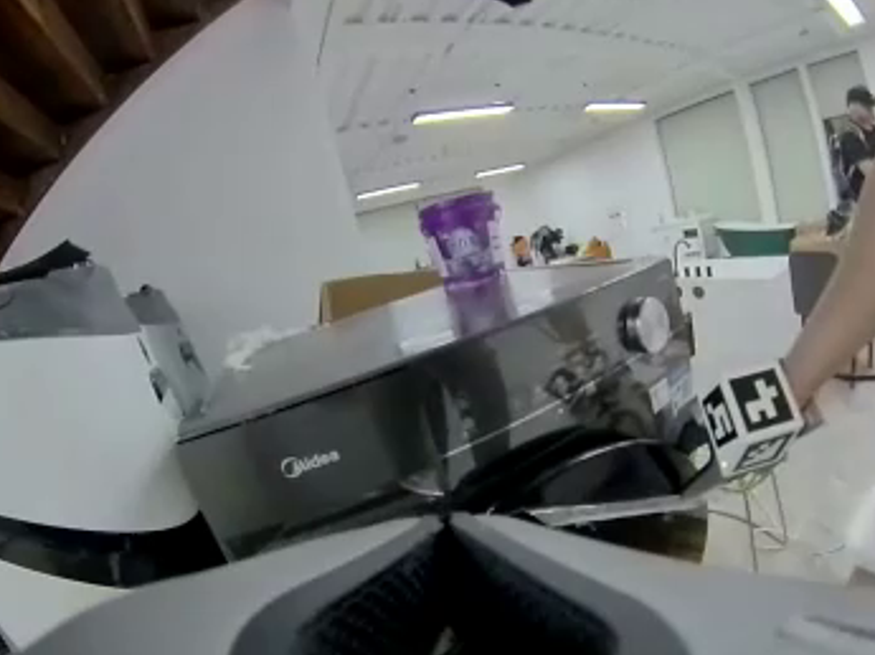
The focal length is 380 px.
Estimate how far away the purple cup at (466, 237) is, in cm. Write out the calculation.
Actual size ≈ 12.7 cm
Edges: (431, 245), (495, 232)
Apparent size = √((495 - 431)² + (245 - 232)²) = 65 px
Distance from the camera = focal length × actual size / apparent size = 380 × 12.7 / 65 = 74.2 cm
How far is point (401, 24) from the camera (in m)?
2.196
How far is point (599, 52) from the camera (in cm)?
305.2
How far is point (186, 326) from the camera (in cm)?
143.6
